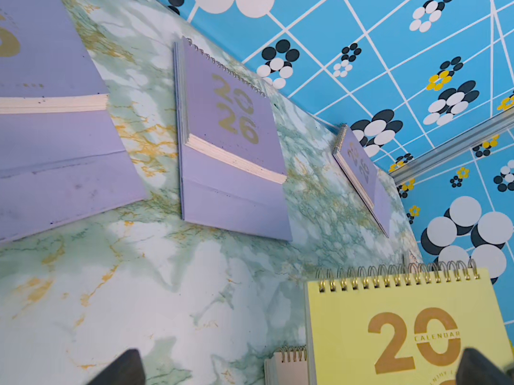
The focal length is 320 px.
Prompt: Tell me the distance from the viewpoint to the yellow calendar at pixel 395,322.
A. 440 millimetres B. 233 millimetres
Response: B. 233 millimetres

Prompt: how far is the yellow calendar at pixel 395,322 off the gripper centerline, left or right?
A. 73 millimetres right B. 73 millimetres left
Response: A. 73 millimetres right

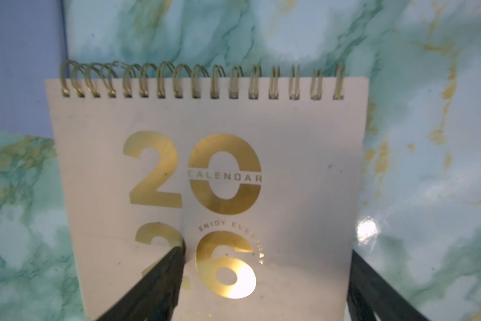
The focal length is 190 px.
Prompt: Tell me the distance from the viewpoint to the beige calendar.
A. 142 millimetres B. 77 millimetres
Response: B. 77 millimetres

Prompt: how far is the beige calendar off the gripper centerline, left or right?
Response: 18 millimetres left

